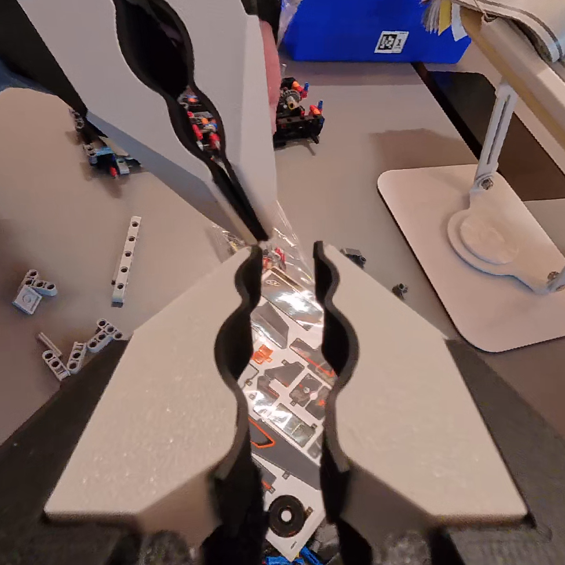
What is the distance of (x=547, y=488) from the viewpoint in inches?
2.58

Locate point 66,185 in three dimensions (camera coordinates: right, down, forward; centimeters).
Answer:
(-19.2, -8.6, 42.1)

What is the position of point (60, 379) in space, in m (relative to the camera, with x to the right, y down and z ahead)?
(-0.148, 0.066, 0.314)

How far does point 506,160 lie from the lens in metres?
0.576

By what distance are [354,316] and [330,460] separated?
0.115ft

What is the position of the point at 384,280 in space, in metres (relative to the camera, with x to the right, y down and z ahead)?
(0.095, -0.002, 0.427)

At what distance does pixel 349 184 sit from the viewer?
0.494m

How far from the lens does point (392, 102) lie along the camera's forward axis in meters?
0.602

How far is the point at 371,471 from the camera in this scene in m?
0.068

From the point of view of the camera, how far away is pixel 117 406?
78 millimetres

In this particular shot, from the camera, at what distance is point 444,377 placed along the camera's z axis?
0.277 feet

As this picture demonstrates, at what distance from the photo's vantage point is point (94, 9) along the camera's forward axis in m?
0.141

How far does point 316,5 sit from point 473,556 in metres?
0.609

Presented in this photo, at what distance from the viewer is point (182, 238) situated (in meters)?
0.411
